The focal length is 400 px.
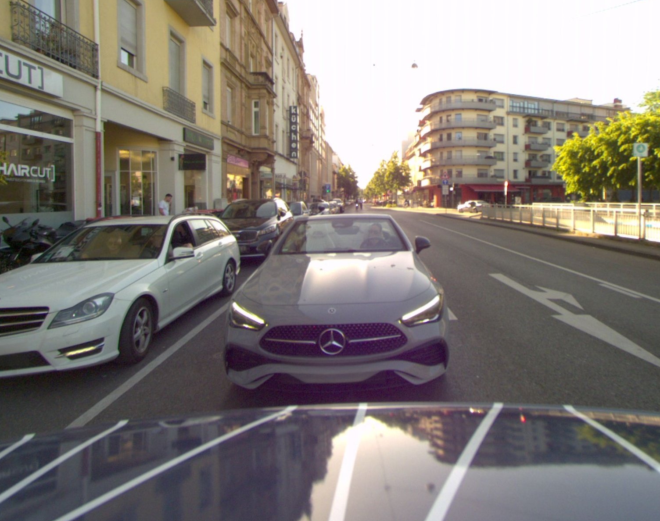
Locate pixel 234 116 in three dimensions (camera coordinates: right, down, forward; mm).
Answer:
(-5058, -7701, 20951)

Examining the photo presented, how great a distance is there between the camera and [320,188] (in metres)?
63.7

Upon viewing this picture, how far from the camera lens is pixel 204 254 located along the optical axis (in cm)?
618

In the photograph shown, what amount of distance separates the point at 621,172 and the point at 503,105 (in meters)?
37.7

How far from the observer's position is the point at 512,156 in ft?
198

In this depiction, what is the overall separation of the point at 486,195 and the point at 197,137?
2140 inches

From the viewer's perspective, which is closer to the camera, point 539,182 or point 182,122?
point 182,122

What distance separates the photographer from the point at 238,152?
71.2 feet

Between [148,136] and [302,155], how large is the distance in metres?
32.6

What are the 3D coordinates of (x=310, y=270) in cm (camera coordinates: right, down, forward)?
(-19, 9, 428)

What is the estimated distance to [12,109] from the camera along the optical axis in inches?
322

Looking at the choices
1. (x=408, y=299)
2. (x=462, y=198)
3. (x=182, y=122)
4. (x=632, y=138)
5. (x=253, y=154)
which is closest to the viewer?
(x=408, y=299)

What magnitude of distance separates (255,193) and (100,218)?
15.3 meters

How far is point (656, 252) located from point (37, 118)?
1585 cm

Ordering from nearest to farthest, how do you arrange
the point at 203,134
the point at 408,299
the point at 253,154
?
1. the point at 408,299
2. the point at 203,134
3. the point at 253,154

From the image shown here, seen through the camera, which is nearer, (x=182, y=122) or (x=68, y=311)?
(x=68, y=311)

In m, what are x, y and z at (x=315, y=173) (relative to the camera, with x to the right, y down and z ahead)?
(-1.96, -12.63, 56.64)

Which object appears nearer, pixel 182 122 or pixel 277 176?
pixel 182 122

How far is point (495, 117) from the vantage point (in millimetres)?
58598

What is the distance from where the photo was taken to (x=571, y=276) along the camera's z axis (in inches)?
321

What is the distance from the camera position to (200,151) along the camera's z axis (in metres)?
17.0

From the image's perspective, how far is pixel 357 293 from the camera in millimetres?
3400

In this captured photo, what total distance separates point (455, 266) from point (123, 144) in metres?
11.5
